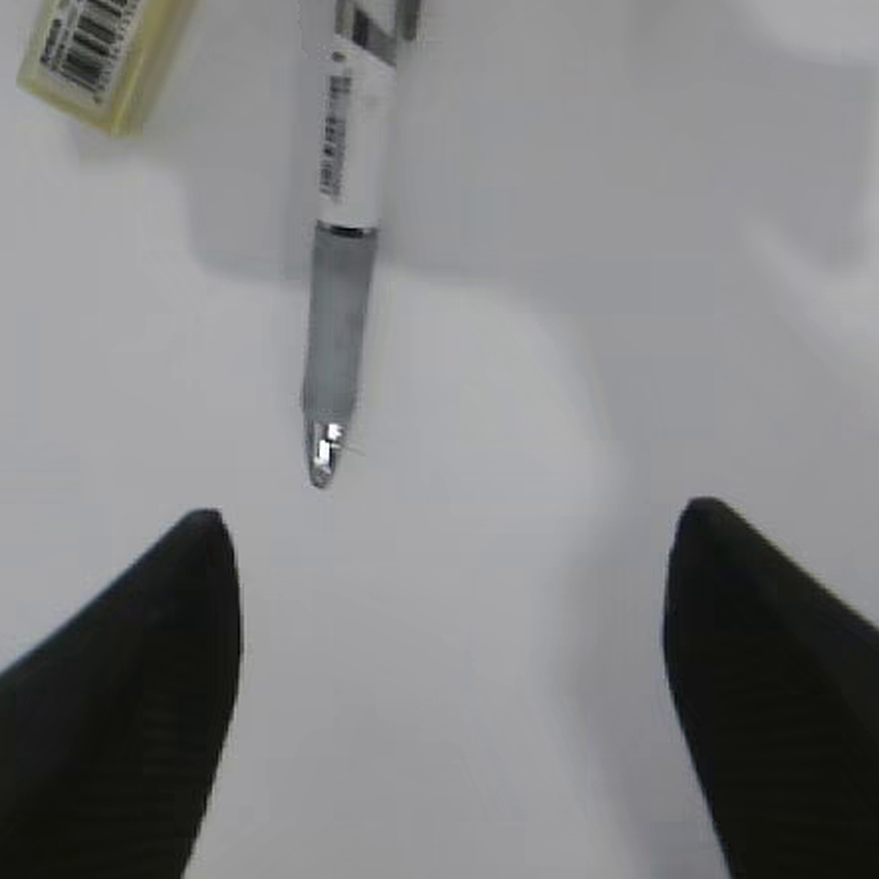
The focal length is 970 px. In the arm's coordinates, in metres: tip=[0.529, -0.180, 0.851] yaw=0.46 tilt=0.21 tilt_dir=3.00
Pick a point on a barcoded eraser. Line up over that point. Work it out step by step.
Barcoded eraser: pixel (110, 28)
Spot straight below the gripper: (514, 384)
Offset right in the picture ~ -0.070 m
Offset up in the picture ~ 0.066 m
Picture right, in the arm's axes = (cos(yaw), sin(yaw)) = (cos(0.46), sin(0.46)) = (0.896, 0.444)
Picture up, in the arm's axes = (-sin(yaw), cos(yaw)) = (-0.444, 0.896)
Move = offset right * picture right + offset up * picture up = -0.070 * (0.896, 0.444) + 0.066 * (-0.444, 0.896) = (-0.092, 0.028) m
Goal = tip + move = (0.529, -0.180) + (-0.092, 0.028) = (0.437, -0.152) m
Length of the move = sqrt((-0.092)**2 + 0.028**2) = 0.096 m
Lined up to begin with (within 0.02 m)? 0.096 >= 0.02, so no
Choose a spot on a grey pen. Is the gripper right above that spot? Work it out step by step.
Grey pen: pixel (346, 211)
Spot straight below the gripper: (514, 384)
Offset right in the picture ~ -0.030 m
Offset up in the picture ~ 0.035 m
Picture right, in the arm's axes = (cos(yaw), sin(yaw)) = (cos(0.46), sin(0.46)) = (0.896, 0.444)
Picture up, in the arm's axes = (-sin(yaw), cos(yaw)) = (-0.444, 0.896)
Move = offset right * picture right + offset up * picture up = -0.030 * (0.896, 0.444) + 0.035 * (-0.444, 0.896) = (-0.042, 0.018) m
Goal = tip + move = (0.529, -0.180) + (-0.042, 0.018) = (0.487, -0.162) m
Length of the move = sqrt((-0.042)**2 + 0.018**2) = 0.046 m
Lined up (within 0.02 m)? 0.046 >= 0.02, so no
